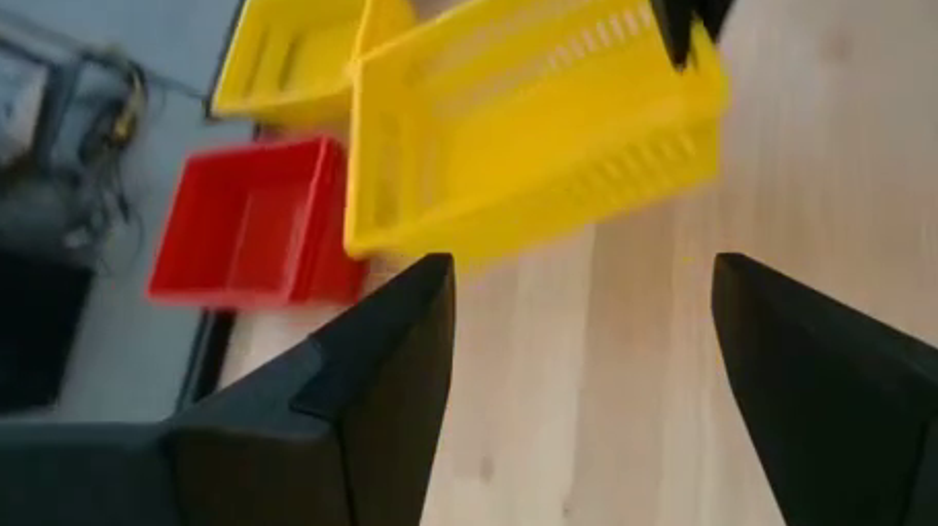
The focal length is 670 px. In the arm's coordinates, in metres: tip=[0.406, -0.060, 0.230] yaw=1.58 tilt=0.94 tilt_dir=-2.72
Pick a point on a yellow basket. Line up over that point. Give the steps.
Yellow basket: at (533, 124)
Spot straight below the gripper: (807, 431)
Error right in the picture ≈ -0.083 m
Error up in the picture ≈ 0.132 m
Picture right, in the arm's axes = (cos(yaw), sin(yaw)) = (cos(1.58), sin(1.58)) = (-0.009, 1.000)
Picture up, in the arm's axes = (-sin(yaw), cos(yaw)) = (-1.000, -0.009)
Move = error right × picture right + error up × picture up = -0.083 × (-0.009, 1.000) + 0.132 × (-1.000, -0.009) = (-0.131, -0.084) m
Target = tip + move = (0.406, -0.060) + (-0.131, -0.084) = (0.275, -0.144) m
Length of the move = √((-0.131)² + (-0.084)²) = 0.156 m
Already lined up (within 0.02 m)? 0.156 ≥ 0.02, so no
